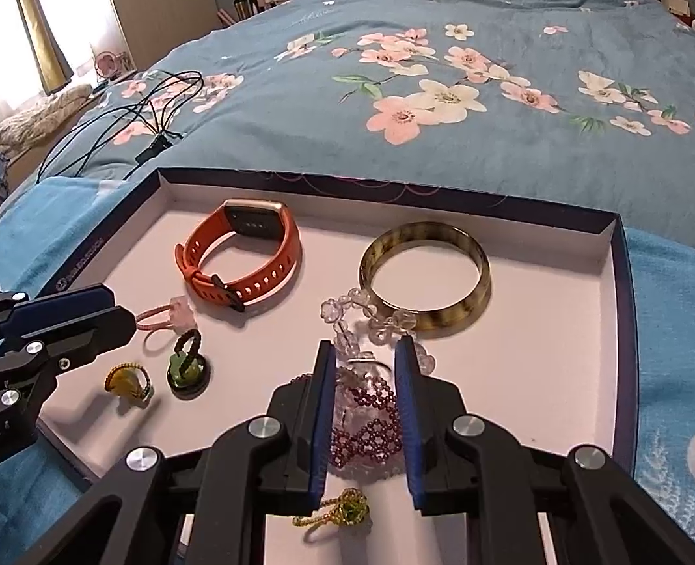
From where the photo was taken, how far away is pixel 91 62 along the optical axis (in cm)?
189.3

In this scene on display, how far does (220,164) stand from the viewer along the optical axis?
17.21 inches

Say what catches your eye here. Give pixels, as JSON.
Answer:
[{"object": "black ring", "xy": [194, 387]}, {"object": "horn-coloured bangle", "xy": [425, 232]}, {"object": "purple bead bracelet", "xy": [366, 428]}, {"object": "yellow-green ring", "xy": [347, 509]}]

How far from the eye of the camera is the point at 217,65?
0.875 metres

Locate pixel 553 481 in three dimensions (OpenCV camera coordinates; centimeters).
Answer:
(3.9, 4.0, 6.4)

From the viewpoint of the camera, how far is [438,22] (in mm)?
666

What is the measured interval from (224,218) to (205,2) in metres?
2.859

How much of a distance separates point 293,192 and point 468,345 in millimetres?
131

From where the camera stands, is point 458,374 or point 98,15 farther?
point 98,15

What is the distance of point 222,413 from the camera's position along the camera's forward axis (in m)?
0.162

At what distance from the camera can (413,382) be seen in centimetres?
9.6

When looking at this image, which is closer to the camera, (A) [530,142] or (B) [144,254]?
(B) [144,254]

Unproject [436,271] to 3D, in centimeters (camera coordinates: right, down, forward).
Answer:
(4.3, -0.5, 19.1)

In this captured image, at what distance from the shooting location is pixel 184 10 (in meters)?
2.043

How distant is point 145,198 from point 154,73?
942mm

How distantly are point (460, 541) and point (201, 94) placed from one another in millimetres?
905

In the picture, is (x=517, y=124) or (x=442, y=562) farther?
(x=517, y=124)

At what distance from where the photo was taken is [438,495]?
64 millimetres
